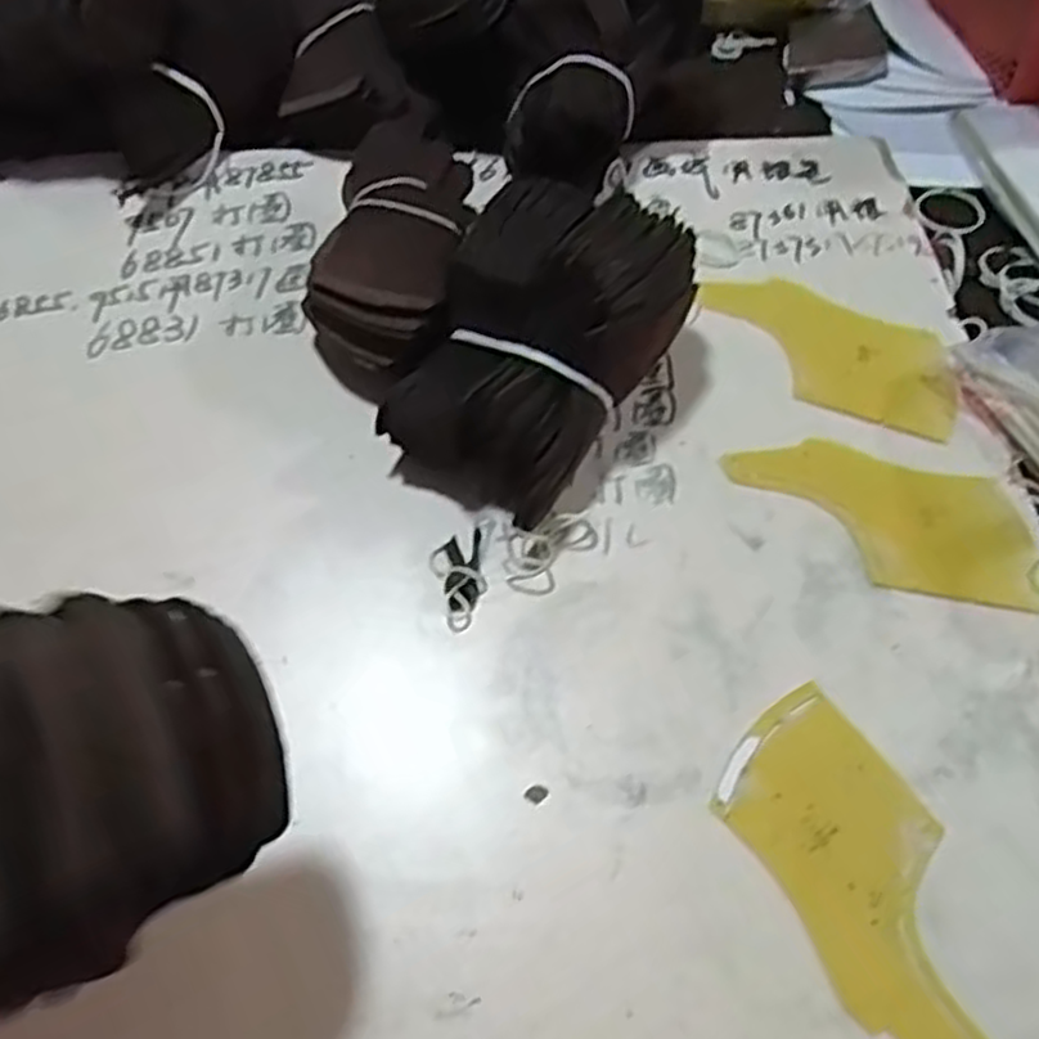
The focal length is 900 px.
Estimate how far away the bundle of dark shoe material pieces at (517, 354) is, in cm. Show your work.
Edges: (629, 193), (450, 480)
Physical span ≈ 16.7 cm
Span in pixels = √((629 - 450)² + (480 - 193)²) = 338 px
Depth = focal length × physical span / span in pixels = 900 × 16.7 / 338 = 44.5 cm
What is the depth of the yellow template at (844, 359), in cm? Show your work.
Edges: (698, 303), (957, 398)
Physical span ≈ 15.2 cm
Span in pixels = √((957 - 698)² + (398 - 303)²) = 276 px
Depth = focal length × physical span / span in pixels = 900 × 15.2 / 276 = 49.6 cm
